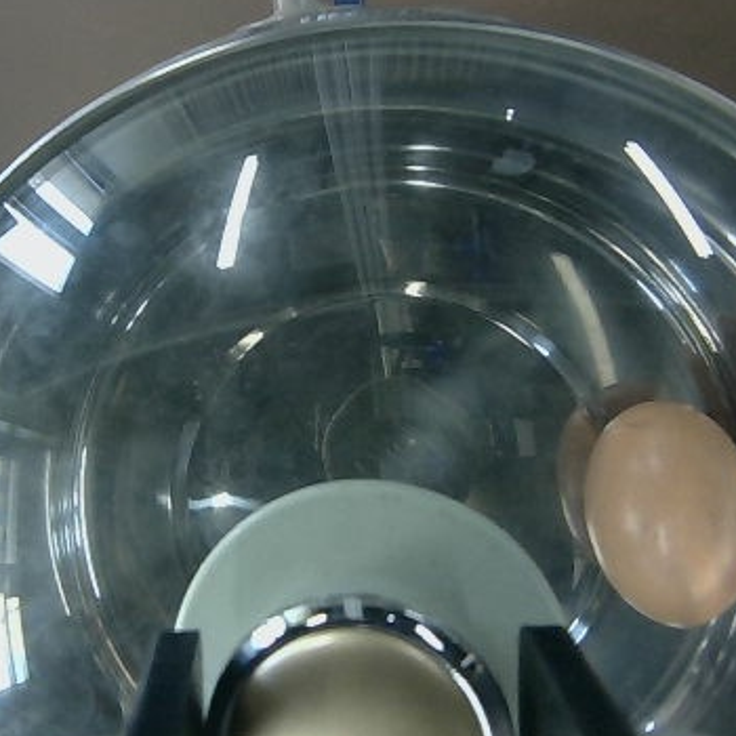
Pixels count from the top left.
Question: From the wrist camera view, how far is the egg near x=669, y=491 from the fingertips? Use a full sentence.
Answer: The gap from the gripper tips to the egg near x=669, y=491 is around 119 millimeters.

